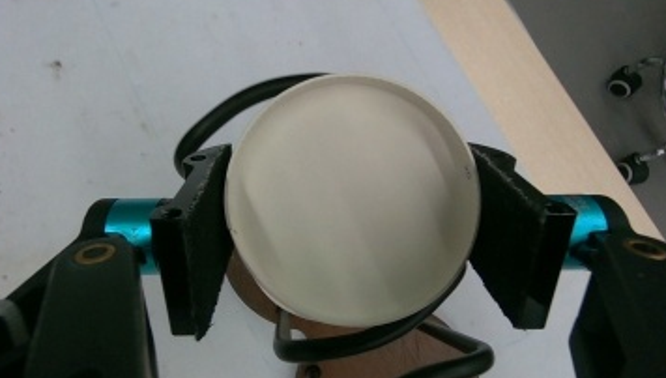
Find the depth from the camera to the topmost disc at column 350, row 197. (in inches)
4
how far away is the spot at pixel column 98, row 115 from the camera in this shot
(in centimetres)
25
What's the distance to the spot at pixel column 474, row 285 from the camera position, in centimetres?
25
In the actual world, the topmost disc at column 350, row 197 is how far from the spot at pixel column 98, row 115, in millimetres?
226
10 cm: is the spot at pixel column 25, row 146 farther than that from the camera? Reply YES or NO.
YES.
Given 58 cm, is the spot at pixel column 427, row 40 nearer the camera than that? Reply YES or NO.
YES.
